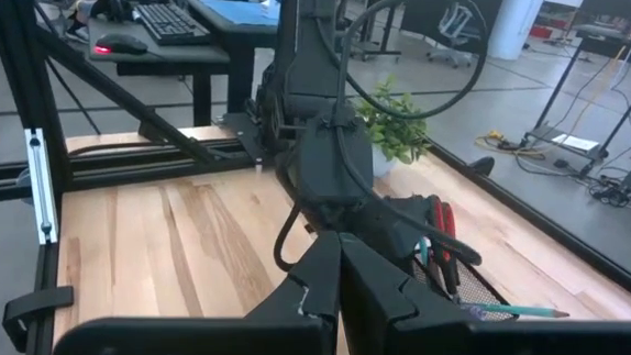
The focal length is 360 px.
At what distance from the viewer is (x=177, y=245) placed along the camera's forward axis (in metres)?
0.471

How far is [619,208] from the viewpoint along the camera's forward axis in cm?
259.3

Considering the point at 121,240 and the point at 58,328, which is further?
the point at 121,240

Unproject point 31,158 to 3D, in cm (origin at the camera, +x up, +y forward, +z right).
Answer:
(2.5, 44.9, -37.2)

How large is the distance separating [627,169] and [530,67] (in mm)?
3072

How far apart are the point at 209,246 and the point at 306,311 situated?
0.450m

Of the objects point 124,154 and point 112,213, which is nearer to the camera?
point 112,213

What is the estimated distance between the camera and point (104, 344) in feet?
0.112

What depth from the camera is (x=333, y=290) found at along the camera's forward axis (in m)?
0.068

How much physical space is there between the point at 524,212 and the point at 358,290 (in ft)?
2.292

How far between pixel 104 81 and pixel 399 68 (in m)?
4.791

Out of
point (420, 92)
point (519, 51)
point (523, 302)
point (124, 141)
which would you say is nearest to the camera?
point (523, 302)

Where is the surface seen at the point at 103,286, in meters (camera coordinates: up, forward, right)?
(-0.127, 0.400, -0.247)

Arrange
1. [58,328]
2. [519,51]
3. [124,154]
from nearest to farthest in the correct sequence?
[58,328], [124,154], [519,51]

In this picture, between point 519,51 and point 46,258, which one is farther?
point 519,51

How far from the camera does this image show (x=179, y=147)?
58.3cm

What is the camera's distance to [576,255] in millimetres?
592

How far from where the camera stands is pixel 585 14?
3298 millimetres

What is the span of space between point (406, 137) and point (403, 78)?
4143 mm

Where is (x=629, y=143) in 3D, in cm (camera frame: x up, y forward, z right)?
(30.7, 328.4, 283.1)

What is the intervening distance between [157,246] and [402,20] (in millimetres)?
6032

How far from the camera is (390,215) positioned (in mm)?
296

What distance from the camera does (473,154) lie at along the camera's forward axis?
2.973m
